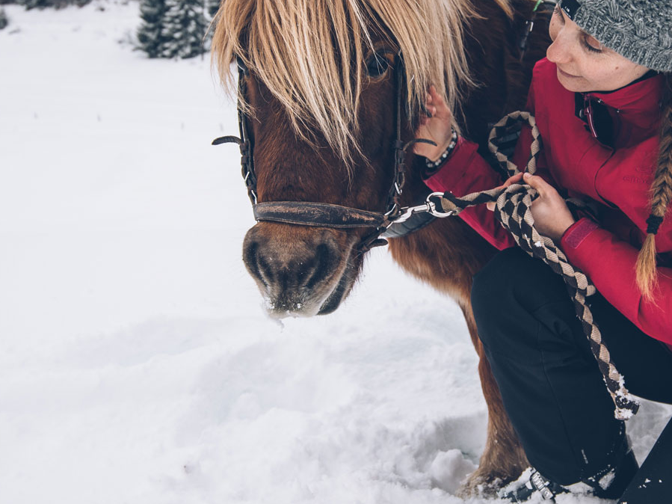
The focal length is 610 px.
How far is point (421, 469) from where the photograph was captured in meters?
2.43

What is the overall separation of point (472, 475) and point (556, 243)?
3.57 feet

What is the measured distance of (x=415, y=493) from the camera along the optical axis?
2.12m

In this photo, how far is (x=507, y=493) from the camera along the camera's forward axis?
2032mm

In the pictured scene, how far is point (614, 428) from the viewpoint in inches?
71.2

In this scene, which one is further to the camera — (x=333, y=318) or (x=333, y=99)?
(x=333, y=318)

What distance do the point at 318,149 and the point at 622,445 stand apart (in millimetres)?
1316

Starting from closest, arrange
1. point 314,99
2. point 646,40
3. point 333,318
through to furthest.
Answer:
point 646,40, point 314,99, point 333,318

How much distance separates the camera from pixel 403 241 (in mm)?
2366

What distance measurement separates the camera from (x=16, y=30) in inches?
1519

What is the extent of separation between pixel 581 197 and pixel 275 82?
987mm

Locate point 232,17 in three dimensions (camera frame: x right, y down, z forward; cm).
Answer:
(-30, -71, 193)

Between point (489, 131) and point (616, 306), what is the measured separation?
31.3 inches

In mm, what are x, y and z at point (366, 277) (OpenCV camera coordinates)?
(270, 205, 4979)

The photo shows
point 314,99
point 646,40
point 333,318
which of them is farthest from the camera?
point 333,318

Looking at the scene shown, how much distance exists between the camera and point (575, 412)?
1.77m

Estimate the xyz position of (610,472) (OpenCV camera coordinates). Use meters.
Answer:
(0.86, 0.70, 1.83)

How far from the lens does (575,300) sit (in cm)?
164

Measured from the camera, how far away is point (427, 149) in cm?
193

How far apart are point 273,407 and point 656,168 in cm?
203

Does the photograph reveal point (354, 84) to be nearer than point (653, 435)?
Yes

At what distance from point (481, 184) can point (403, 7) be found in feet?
2.02

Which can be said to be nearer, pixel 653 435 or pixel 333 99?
pixel 333 99
